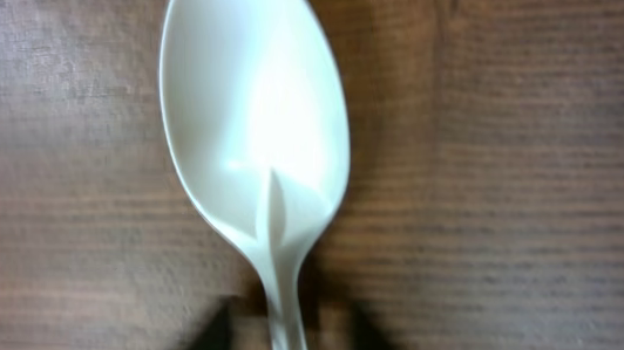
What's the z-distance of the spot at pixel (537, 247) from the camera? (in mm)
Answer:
92 mm
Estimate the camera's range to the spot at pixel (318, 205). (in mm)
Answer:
82 mm
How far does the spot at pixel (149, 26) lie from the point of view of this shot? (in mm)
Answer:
84 mm
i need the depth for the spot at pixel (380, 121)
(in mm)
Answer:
86 mm
